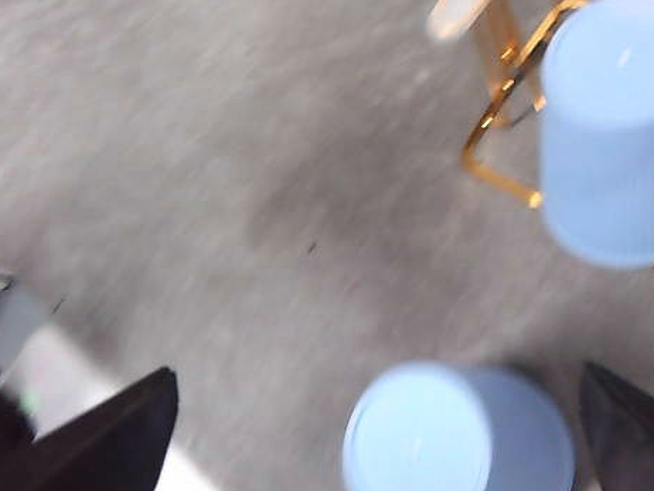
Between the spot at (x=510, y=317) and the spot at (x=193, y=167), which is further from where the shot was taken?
the spot at (x=193, y=167)
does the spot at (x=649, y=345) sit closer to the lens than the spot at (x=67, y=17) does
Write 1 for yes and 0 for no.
1
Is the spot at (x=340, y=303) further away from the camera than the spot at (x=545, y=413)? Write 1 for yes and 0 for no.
1
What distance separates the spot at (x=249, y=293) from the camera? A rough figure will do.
43 centimetres
